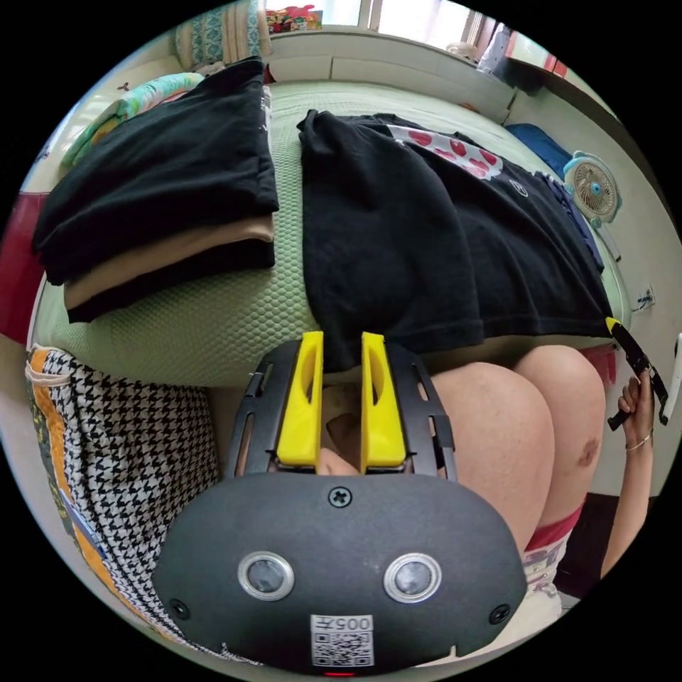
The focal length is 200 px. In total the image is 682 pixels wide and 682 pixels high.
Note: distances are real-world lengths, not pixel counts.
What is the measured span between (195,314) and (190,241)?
88 millimetres

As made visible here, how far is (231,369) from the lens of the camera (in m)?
0.238

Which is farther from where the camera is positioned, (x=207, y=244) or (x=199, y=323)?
(x=199, y=323)

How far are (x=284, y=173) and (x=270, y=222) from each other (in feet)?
0.450

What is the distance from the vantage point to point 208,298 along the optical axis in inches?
7.95

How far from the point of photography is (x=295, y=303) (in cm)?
21.8

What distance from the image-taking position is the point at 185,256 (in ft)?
0.519

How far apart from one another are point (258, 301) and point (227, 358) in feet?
0.275

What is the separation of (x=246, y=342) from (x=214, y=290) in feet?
0.245

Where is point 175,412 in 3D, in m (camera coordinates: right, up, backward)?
(-0.483, -0.193, -0.428)

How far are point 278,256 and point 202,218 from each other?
3.84 inches

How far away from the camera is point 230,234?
0.168 metres

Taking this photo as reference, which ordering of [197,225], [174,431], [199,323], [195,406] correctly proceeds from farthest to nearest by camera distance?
[195,406]
[174,431]
[199,323]
[197,225]

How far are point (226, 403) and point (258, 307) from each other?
0.674 meters

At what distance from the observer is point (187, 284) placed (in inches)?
7.62

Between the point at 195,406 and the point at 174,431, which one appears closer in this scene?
the point at 174,431

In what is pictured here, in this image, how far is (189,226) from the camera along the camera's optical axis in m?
0.147

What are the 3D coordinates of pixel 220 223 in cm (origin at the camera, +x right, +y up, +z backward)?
(-12.9, 12.5, -16.0)

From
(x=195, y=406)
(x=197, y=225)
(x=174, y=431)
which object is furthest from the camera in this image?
(x=195, y=406)

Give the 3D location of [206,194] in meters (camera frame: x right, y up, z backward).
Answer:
(-0.131, 0.142, -0.129)

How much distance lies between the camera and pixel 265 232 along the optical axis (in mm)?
184

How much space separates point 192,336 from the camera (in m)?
0.209
